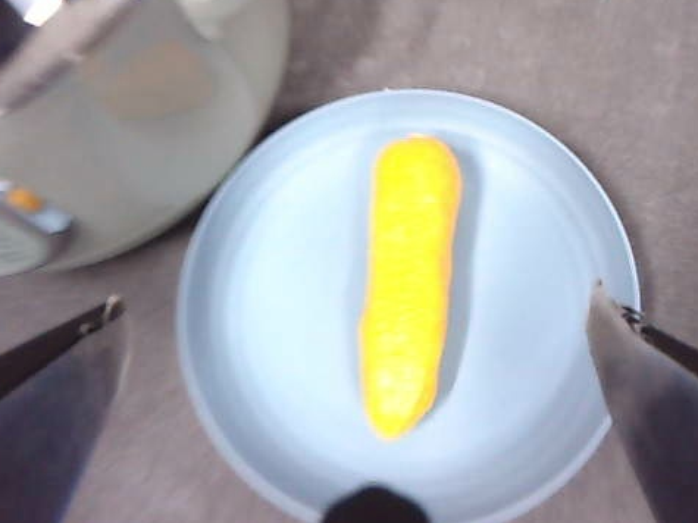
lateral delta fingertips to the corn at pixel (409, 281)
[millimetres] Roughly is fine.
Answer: right 19
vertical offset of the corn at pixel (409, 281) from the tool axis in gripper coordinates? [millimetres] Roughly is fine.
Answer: down 63
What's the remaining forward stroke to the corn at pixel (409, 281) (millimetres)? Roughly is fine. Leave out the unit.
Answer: 126
